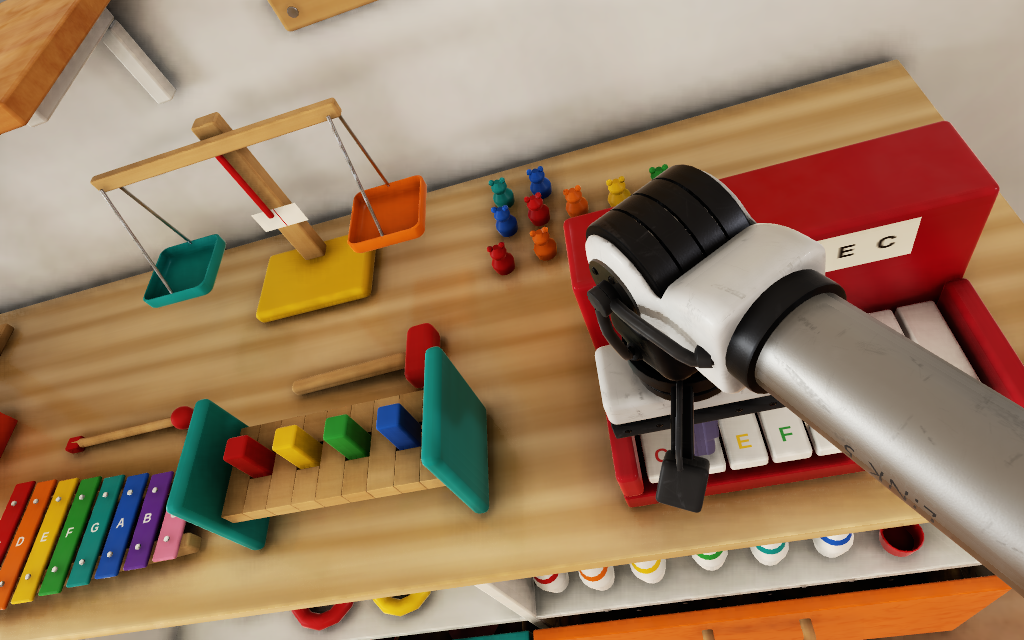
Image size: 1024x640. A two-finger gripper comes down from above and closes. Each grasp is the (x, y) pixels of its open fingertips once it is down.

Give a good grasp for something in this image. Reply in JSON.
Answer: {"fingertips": [[488, 229], [526, 224]]}

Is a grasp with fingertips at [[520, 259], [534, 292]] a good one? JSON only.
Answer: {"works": false, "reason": "finger_hits_object"}

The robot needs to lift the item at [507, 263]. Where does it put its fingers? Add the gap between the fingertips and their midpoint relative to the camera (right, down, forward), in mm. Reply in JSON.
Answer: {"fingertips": [[482, 279], [526, 251]], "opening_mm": 61, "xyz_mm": [-9, -64, 725]}

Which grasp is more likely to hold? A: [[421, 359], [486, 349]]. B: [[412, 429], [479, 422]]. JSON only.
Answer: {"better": "B", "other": "off_balance"}

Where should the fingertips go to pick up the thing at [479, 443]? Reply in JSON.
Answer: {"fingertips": [[414, 410], [477, 393]]}

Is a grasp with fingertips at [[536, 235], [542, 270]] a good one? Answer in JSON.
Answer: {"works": true}

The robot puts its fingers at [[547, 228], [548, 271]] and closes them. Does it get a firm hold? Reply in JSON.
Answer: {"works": true}

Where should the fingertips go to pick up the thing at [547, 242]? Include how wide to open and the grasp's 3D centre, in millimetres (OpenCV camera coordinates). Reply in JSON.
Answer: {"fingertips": [[534, 264], [558, 234]], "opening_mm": 49, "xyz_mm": [40, -81, 719]}

